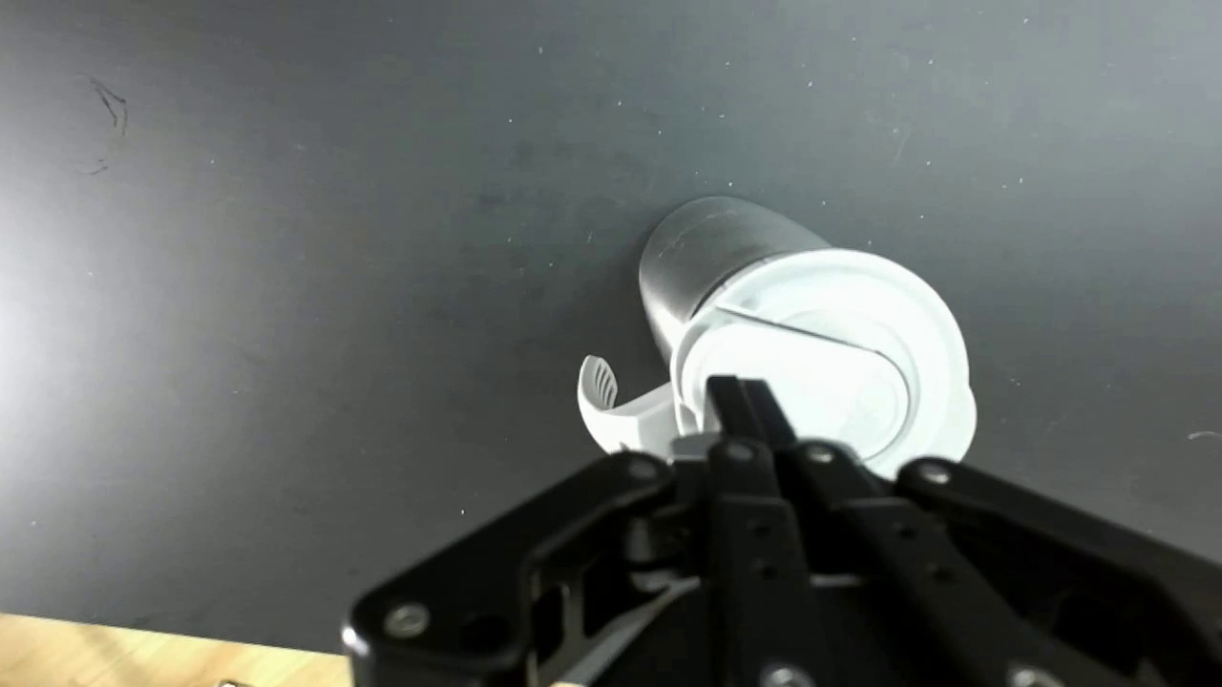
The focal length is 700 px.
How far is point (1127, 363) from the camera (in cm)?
46.1
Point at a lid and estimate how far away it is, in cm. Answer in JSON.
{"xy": [825, 322], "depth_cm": 20.4}
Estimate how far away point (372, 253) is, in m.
0.440
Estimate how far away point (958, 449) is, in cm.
21.4
